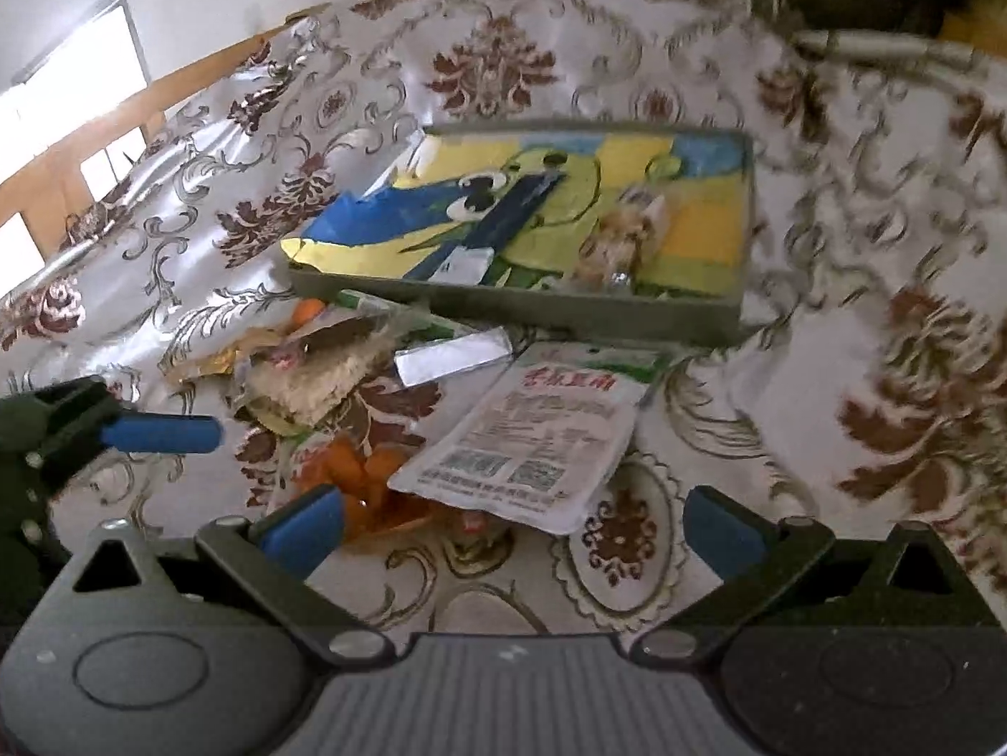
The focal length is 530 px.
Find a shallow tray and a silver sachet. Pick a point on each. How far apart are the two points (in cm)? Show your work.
Shallow tray: pixel (507, 300), depth ~ 33.5 cm
Silver sachet: pixel (451, 357), depth ~ 32.8 cm
Difference in the image plane ~ 5.0 cm
Depth difference = 33.5 - 32.8 = 0.7 cm
Straight-line distance = sqrt(difference in the image plane**2 + depth difference**2) = sqrt(5.0**2 + 0.7**2) = 5.0 cm
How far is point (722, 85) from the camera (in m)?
0.50
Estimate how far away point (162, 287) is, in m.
0.43
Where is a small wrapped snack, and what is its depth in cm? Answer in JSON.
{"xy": [616, 242], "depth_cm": 33.9}
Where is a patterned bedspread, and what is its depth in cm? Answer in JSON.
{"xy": [938, 365], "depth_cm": 22.5}
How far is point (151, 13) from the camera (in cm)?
100.4
